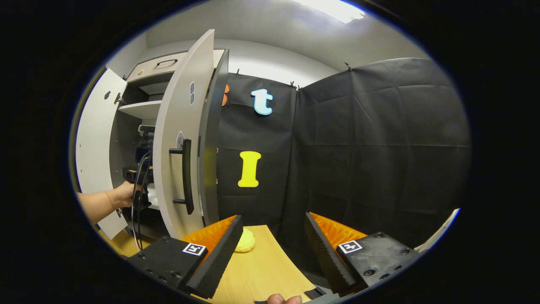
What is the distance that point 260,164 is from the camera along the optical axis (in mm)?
1188

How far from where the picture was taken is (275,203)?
1251 mm

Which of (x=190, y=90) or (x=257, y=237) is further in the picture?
(x=257, y=237)

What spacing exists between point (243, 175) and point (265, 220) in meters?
0.585

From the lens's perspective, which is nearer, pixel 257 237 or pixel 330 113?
pixel 257 237

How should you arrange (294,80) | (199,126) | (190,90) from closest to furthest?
(190,90) < (199,126) < (294,80)

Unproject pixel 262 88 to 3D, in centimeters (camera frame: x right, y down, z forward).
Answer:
(-8.8, -74.5, 119.3)

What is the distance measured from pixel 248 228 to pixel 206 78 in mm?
1002

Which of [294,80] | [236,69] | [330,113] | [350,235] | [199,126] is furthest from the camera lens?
[294,80]

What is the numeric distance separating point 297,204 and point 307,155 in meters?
0.499

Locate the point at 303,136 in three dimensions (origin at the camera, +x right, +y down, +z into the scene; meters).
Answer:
(0.279, -0.189, 1.164)

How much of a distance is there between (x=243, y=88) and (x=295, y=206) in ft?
4.365

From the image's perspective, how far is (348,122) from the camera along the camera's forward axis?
76.1 centimetres

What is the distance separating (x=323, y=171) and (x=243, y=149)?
2.186 ft

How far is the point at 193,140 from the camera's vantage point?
0.333 metres

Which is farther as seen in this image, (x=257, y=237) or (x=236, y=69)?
(x=236, y=69)

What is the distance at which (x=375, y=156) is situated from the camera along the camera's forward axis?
58.5 cm

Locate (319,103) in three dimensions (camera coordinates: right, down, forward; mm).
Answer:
(407, -493, 1015)

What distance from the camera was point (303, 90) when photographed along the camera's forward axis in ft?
4.108

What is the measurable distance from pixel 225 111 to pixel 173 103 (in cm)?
96.5

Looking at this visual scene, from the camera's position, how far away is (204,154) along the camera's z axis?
409mm

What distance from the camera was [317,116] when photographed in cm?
103.0

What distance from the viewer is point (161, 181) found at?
0.147 meters
